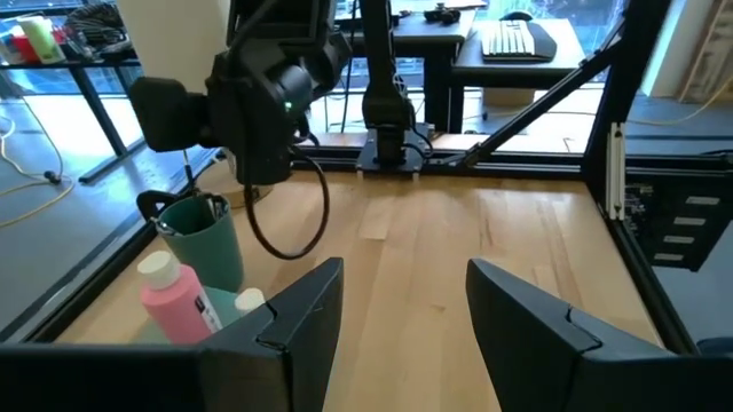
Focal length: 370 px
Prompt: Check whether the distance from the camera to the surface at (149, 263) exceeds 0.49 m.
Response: No

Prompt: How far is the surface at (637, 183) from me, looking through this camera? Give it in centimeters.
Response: 64.2 cm

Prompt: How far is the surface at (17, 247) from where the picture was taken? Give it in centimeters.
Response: 200.8 cm

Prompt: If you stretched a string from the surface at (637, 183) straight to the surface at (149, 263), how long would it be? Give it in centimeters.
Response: 73.9 cm

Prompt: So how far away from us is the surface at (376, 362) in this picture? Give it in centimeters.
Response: 40.8 cm

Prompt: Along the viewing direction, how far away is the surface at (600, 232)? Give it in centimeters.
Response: 54.9 cm

